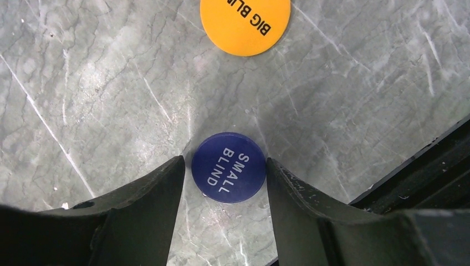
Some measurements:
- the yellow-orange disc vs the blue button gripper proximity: The blue button
